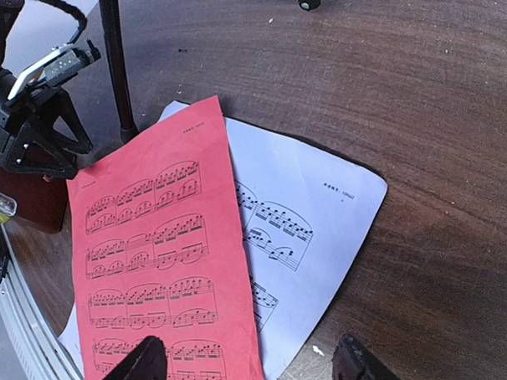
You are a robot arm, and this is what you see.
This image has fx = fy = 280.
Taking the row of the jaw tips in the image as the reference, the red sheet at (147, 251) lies above it.
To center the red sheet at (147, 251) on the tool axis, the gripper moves 8.1 centimeters to the left and 4.2 centimeters down.
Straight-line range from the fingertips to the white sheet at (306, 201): 10.0 centimeters.
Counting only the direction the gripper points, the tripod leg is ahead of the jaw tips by 14.9 centimeters.
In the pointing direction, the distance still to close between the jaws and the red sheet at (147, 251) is 12.5 centimeters.
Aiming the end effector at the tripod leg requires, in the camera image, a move up.
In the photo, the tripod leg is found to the left of the gripper.
